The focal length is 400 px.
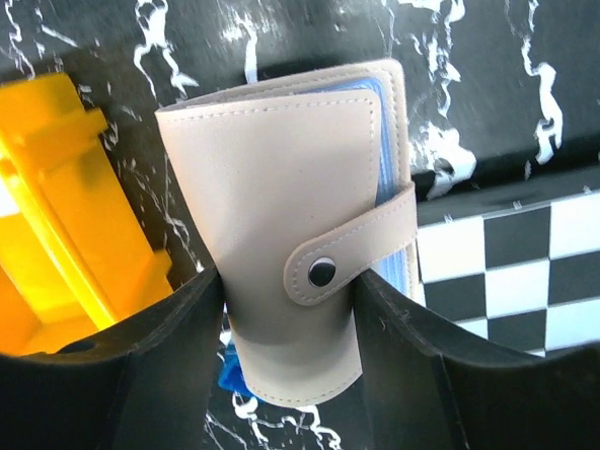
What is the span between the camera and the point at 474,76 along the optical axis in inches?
7.90

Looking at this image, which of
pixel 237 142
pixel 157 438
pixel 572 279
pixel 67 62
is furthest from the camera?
pixel 572 279

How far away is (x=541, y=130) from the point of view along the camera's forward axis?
0.699 ft

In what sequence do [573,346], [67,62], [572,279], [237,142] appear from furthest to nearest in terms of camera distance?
1. [573,346]
2. [572,279]
3. [67,62]
4. [237,142]

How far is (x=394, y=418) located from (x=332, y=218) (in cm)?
5.5

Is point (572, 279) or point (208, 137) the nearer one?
point (208, 137)

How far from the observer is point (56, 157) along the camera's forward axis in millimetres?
159

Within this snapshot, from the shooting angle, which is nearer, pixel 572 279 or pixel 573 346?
pixel 572 279

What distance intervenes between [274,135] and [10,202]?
6.62 inches

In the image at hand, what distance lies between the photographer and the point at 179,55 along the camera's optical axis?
7.69 inches

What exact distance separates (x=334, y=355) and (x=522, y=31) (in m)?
0.18

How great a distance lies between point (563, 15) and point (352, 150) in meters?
0.15

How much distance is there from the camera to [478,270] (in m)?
0.23

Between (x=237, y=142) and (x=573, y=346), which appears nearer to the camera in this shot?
(x=237, y=142)

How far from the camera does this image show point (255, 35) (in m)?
0.19

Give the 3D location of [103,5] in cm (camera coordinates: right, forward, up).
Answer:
(-9.3, 18.5, 10.5)

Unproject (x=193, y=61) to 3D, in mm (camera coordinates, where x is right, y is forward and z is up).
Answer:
(-54, 197, 82)

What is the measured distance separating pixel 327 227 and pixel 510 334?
0.20 meters

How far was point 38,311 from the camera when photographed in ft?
0.87

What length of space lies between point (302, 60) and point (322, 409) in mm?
261

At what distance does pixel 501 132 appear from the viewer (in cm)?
21.4

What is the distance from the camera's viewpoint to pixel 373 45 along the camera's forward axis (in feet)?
0.63

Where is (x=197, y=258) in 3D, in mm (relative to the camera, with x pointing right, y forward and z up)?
(-65, 252, -22)
